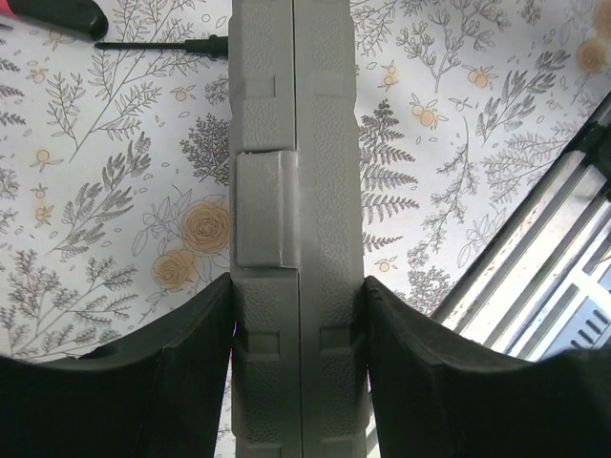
Prompt: Depth ordering question: the spot at pixel (329, 391) in front of the spot at pixel (448, 333) relative to the camera?
1) No
2) Yes
Response: 1)

Prompt: Q: distance between the spot at pixel (425, 105) and the spot at pixel (22, 259)?
1) 0.325 m
2) 0.584 m
Response: 1)

Prompt: What is the depth value of the spot at pixel (389, 103)?
1) 1.147 m
2) 0.729 m
3) 0.464 m
4) 0.295 m
Response: 4)

Prompt: Please report the distance between the lens and the spot at pixel (549, 243).
1) 0.159 m
2) 0.313 m
Response: 2)

